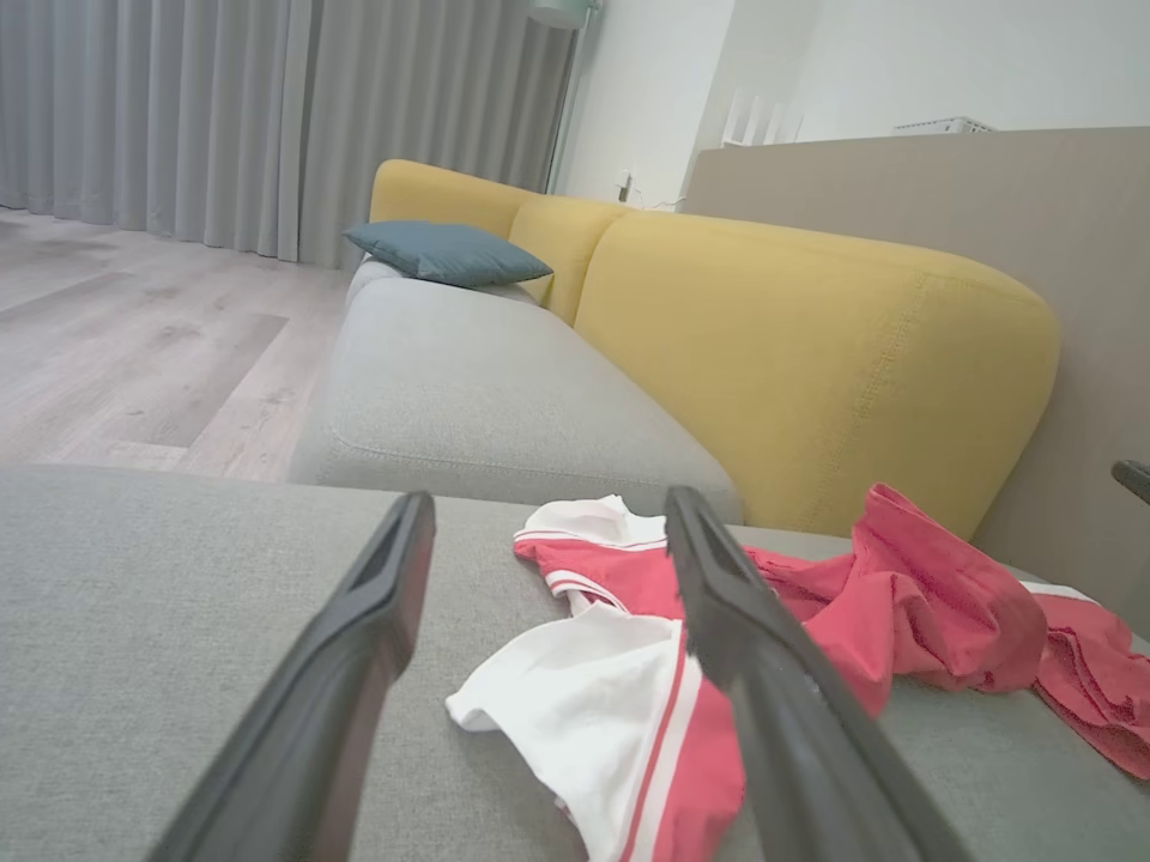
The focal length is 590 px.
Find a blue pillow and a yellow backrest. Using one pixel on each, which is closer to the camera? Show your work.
Blue pillow: at (457, 255), depth ~ 166.6 cm
Yellow backrest: at (846, 357), depth ~ 69.6 cm
Comparison: 69.6 < 166.6
Answer: yellow backrest
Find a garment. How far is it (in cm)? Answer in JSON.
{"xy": [611, 714], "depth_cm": 26.1}
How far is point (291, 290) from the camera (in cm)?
269.7
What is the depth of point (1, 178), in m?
2.954
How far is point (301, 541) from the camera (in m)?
0.375
